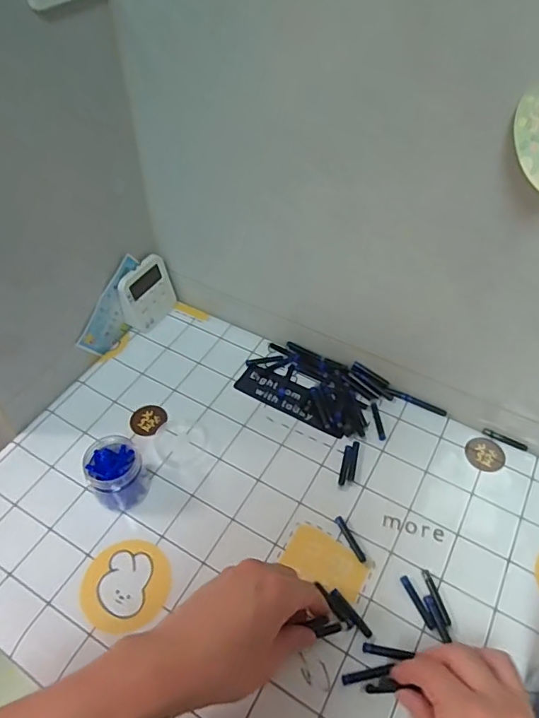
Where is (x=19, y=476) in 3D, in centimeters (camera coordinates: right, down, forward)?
(-25.2, 11.9, 51.9)

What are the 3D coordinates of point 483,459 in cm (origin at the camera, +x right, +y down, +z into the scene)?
(22.8, 10.7, 54.9)

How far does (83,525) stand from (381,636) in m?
0.288

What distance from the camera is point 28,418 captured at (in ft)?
1.837

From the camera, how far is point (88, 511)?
0.500 meters

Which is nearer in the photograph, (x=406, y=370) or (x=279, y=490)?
(x=279, y=490)

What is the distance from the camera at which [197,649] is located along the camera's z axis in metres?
0.327

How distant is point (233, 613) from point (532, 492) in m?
0.349

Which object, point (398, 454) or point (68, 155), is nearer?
point (398, 454)

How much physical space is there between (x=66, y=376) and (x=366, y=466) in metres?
0.355

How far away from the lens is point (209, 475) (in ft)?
1.748

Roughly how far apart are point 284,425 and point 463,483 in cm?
19.6

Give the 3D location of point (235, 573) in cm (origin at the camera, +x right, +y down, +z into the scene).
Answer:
(-2.5, 15.7, 37.7)

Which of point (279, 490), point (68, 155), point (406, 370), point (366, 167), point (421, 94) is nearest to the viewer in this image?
point (421, 94)

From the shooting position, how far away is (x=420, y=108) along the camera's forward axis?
1.333 feet

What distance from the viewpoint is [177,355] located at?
2.104 feet

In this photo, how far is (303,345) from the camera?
0.630m

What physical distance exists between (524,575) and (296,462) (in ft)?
0.771

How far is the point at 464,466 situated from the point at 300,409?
0.185 meters

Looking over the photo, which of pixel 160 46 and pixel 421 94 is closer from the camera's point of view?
pixel 421 94

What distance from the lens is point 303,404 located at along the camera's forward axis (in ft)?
1.939

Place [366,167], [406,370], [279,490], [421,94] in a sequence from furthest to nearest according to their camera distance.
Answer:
1. [406,370]
2. [279,490]
3. [366,167]
4. [421,94]

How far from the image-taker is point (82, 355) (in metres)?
0.612
